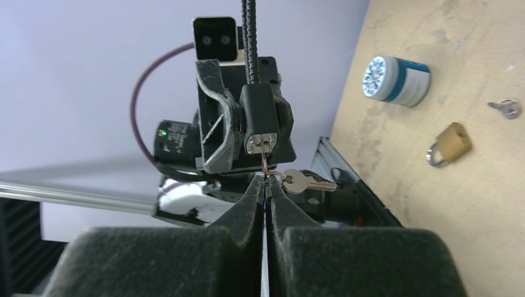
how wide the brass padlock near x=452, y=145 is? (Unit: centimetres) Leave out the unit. 3.5
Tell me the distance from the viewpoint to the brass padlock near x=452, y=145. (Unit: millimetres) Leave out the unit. 305
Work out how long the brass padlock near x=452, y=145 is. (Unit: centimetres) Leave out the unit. 5.8
